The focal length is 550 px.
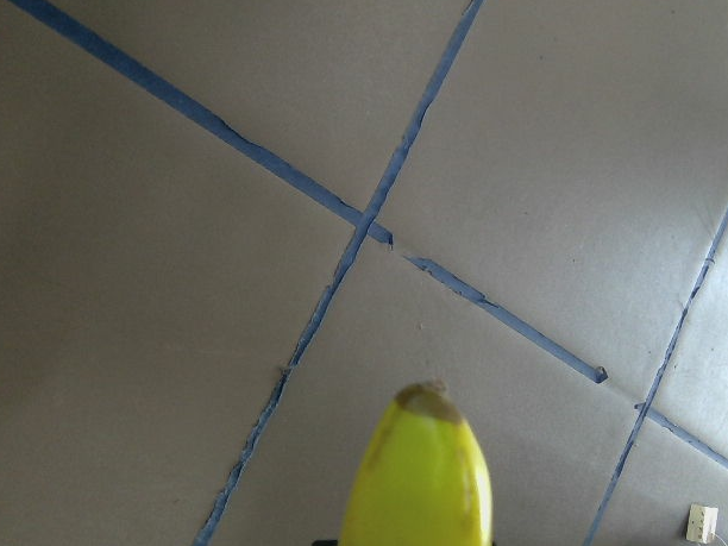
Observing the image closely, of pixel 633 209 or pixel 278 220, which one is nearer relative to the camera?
pixel 278 220

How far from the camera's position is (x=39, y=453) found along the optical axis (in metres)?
0.287

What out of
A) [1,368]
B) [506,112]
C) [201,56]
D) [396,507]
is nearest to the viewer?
[396,507]

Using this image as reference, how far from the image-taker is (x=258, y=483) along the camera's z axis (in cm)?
35.5

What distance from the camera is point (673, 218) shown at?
0.545 metres

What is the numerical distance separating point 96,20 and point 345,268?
193 millimetres

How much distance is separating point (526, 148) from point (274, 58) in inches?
8.31

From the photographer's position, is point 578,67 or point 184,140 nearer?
point 184,140

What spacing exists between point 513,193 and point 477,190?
37mm

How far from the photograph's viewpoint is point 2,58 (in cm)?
25.4

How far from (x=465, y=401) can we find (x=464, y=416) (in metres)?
0.013

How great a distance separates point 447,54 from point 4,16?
0.258m

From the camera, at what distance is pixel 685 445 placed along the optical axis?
0.623 metres

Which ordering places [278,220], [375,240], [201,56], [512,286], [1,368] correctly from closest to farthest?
[1,368], [201,56], [278,220], [375,240], [512,286]

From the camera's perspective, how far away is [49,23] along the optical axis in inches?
10.27

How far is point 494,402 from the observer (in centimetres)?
45.5

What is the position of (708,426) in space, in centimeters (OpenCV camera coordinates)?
(40.3, 18.0, 64.4)

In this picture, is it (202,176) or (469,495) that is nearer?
(469,495)

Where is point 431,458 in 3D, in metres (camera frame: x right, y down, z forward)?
(0.020, 0.054, 0.160)

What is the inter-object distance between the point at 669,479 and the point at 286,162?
0.566 metres

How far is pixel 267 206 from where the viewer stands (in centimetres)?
33.0

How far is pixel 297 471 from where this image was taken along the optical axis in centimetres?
36.8

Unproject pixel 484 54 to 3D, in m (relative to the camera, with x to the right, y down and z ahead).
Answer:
(0.086, -0.156, 0.396)
